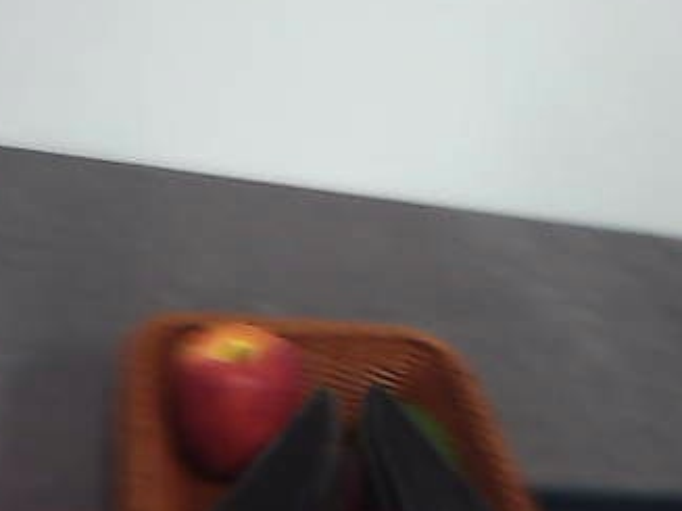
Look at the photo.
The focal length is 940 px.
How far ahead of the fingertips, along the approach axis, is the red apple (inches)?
11.4 inches along the approach axis.
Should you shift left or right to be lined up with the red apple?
Left, no doubt.
